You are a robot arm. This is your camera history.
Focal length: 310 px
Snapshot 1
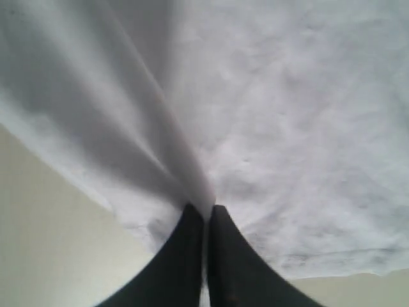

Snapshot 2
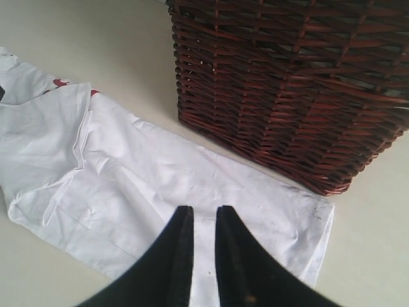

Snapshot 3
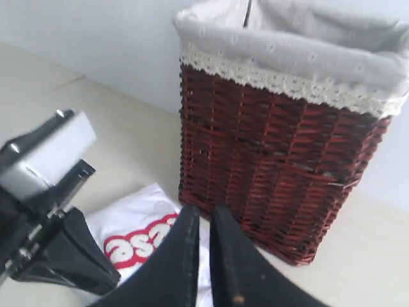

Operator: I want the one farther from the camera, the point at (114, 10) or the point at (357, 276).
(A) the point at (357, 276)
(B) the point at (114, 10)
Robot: B
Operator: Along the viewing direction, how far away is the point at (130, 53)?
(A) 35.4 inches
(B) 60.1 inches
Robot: A
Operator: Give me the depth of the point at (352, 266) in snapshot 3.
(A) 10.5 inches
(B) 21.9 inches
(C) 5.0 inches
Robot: B
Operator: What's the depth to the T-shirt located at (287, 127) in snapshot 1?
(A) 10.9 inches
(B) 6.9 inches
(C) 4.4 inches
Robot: B
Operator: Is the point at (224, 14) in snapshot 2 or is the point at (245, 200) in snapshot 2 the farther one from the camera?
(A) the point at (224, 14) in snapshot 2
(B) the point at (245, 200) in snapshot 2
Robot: B
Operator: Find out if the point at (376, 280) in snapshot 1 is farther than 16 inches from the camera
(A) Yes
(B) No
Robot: B
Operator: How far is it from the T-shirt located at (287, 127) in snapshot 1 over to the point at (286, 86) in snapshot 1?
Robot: 0.9 inches
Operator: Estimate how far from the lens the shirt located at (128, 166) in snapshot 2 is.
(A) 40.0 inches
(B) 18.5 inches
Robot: B
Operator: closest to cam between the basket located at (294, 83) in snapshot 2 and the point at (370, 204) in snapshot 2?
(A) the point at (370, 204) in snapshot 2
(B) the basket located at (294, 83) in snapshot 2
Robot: B
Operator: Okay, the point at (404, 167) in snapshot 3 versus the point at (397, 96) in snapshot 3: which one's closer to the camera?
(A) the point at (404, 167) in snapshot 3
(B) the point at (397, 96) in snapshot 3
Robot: B
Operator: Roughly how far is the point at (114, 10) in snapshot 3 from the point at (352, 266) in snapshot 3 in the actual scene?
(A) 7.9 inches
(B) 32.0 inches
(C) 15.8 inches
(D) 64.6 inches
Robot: B
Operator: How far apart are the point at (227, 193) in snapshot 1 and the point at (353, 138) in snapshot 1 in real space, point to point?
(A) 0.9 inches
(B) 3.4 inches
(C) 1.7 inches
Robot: B
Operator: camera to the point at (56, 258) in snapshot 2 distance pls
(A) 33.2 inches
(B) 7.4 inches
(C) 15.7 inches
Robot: C
